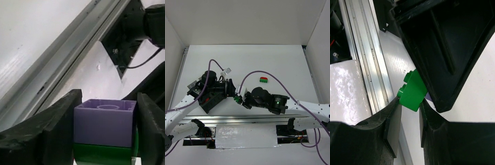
Q: What's the distance from my viewpoint to the lilac brick at pixel [104, 123]?
A) 41.5 cm B) 22.2 cm C) 11.9 cm
A: C
Q: Give me the direct distance from the green brick at pixel [103, 156] to the lilac brick at pixel [104, 123].
A: 1.7 cm
Q: Roughly how far is pixel [127, 150] from pixel [161, 30] in the actual scene?
A) 168.6 cm B) 351.8 cm C) 80.8 cm D) 38.7 cm
A: D
Q: I'd like the distance from the camera to pixel [13, 4].
A) 34.8 cm B) 73.8 cm
A: A
Q: What's the depth to pixel [40, 123]?
A) 2.8 cm B) 4.2 cm C) 6.3 cm D) 9.3 cm
A: D
Q: Quick one: depth of the green brick at pixel [103, 156]?
A) 20.4 cm B) 7.0 cm C) 34.8 cm D) 11.9 cm
A: D
